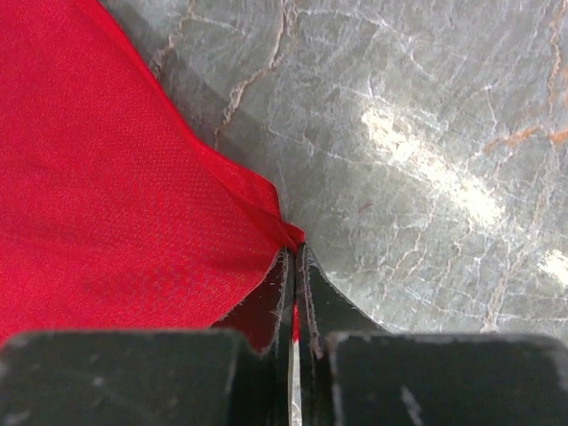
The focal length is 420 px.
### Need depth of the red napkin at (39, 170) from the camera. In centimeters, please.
14.6 centimeters

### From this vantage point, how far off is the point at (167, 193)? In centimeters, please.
14.6 centimeters

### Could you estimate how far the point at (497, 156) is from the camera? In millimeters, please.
137 millimeters

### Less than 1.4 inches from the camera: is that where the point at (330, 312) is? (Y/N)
N

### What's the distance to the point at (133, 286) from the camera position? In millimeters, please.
159 millimeters

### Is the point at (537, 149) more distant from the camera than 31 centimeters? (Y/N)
N

